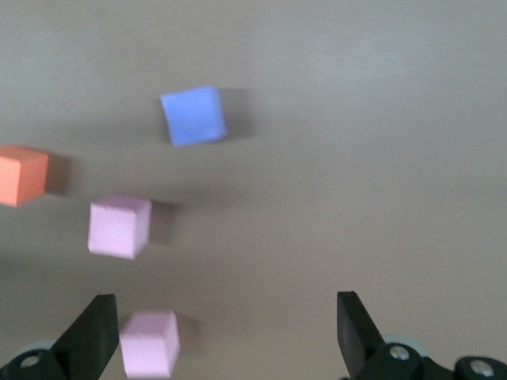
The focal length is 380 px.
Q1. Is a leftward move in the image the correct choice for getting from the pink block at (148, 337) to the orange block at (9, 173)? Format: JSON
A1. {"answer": "yes"}

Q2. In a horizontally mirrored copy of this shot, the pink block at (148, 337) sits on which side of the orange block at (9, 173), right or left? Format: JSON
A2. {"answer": "left"}

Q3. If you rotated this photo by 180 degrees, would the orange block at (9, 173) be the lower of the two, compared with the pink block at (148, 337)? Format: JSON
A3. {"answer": "yes"}

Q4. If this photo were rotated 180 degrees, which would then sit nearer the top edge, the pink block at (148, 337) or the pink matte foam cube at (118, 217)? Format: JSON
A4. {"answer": "the pink block"}

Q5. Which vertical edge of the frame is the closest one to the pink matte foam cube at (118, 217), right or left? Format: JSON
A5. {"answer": "left"}

